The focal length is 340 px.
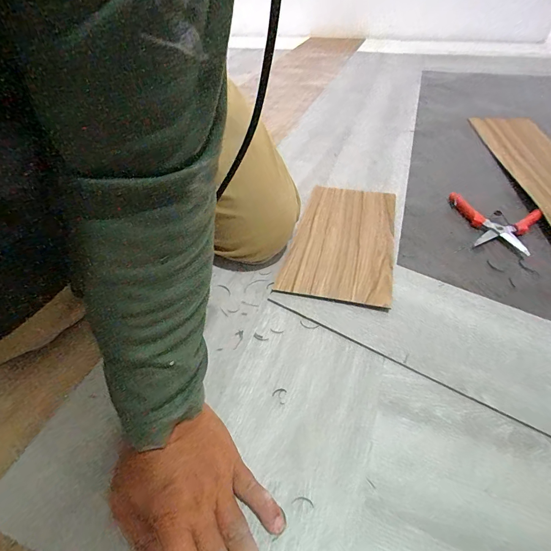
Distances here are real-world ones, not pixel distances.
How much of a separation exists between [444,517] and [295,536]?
123 millimetres

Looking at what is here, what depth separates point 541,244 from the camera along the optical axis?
0.49 m

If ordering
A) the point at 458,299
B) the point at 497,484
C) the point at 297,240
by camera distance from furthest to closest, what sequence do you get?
the point at 297,240 > the point at 458,299 > the point at 497,484

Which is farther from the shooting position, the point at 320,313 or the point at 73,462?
the point at 320,313

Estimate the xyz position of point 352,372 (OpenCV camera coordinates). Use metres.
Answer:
(0.084, 0.106, 0.370)

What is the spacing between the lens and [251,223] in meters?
0.44

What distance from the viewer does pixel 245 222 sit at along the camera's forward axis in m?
0.44

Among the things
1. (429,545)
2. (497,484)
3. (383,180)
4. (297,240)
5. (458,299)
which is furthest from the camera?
(383,180)

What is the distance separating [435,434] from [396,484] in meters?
0.06

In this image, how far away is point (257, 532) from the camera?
0.27 meters

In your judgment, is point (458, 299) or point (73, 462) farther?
point (458, 299)

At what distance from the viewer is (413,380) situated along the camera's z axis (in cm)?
35.5

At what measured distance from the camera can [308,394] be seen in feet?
1.15

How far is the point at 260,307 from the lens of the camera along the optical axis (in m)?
0.44

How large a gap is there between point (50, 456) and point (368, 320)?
1.158 ft

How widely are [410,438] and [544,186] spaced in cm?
59.4

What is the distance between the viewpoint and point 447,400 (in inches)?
13.37

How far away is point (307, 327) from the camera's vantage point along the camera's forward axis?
16.24 inches

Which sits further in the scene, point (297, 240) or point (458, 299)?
point (297, 240)

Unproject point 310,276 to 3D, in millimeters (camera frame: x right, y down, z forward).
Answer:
(48, 1, 465)

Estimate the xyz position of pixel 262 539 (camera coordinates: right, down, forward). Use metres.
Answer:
(-0.010, 0.205, 0.262)

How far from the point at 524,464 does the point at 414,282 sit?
221 millimetres

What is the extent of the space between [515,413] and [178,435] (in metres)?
0.32
